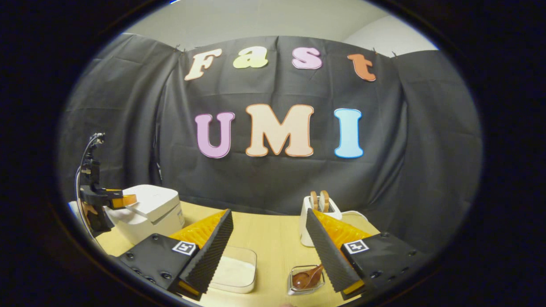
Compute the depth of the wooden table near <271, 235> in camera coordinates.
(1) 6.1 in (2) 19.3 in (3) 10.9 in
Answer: 2
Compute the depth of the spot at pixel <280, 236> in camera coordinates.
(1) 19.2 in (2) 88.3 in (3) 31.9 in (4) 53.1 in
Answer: 1
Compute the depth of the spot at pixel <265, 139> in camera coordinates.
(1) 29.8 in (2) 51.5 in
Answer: 1
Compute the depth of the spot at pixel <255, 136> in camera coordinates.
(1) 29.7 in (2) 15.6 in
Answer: 1
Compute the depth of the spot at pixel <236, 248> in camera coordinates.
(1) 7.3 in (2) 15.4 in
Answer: 2
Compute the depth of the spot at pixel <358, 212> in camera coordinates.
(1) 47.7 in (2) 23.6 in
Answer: 2
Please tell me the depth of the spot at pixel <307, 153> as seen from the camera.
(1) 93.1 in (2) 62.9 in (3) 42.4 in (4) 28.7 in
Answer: 4
